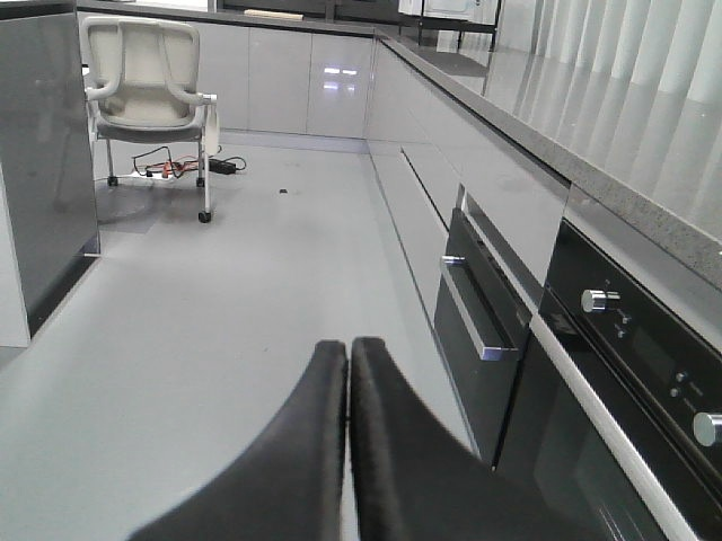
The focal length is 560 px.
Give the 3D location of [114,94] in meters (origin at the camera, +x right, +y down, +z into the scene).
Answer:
(-0.955, -0.619, 2.292)

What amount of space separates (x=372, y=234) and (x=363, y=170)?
106.3 cm

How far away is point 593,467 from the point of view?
2.447 feet

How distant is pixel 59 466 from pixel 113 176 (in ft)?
6.57

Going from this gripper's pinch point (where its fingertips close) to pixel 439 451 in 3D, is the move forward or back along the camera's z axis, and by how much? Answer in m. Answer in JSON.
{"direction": "back", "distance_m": 0.044}

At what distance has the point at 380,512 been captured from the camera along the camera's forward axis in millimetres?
68

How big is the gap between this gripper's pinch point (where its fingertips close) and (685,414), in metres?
0.59

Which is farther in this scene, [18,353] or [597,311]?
[18,353]

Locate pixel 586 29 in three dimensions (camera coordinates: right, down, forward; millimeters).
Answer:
(911, -829, 2159)

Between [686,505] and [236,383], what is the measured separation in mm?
1191

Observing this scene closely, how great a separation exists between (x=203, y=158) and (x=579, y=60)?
5.599 feet

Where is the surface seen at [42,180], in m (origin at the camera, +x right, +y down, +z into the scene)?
(-0.916, -0.193, 1.681)

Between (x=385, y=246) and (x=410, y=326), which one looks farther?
(x=385, y=246)

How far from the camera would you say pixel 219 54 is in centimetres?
360.1

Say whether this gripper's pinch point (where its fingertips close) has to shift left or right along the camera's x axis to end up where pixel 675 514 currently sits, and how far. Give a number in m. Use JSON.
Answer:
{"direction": "right", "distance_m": 0.327}

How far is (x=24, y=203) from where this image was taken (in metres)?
1.58

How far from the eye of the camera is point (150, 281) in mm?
2048

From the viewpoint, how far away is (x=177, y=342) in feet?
5.62

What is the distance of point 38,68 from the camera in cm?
161.9

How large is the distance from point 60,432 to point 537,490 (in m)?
1.08

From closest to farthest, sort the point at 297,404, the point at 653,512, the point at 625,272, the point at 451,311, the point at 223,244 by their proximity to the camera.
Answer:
the point at 297,404 < the point at 653,512 < the point at 625,272 < the point at 451,311 < the point at 223,244

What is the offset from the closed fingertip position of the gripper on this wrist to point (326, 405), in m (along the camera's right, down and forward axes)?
(-0.004, -0.005, -0.032)

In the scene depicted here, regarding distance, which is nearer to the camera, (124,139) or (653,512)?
(653,512)

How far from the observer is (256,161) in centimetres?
358.2

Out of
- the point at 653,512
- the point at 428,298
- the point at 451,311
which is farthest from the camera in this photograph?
the point at 428,298

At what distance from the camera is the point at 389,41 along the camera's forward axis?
2.84m

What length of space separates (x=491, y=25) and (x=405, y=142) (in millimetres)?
744
